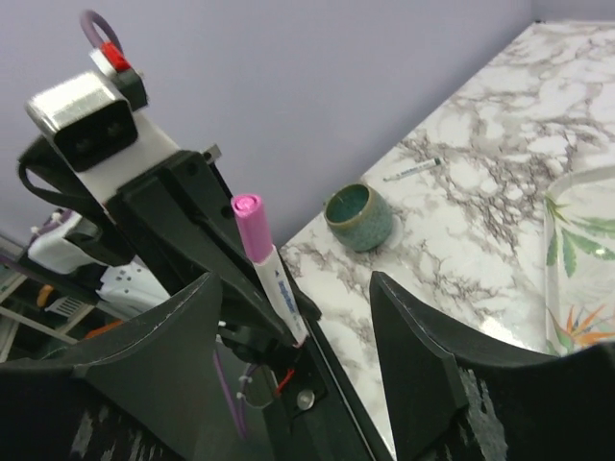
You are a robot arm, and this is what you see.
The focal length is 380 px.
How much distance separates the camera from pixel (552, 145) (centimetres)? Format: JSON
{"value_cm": 56.4}
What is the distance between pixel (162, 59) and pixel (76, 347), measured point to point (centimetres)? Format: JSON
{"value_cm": 61.9}
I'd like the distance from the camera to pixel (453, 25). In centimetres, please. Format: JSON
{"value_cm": 73.4}
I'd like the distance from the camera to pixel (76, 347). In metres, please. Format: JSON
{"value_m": 0.078}
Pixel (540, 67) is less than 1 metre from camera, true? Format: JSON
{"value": true}
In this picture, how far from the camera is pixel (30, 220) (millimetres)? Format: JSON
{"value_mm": 640}
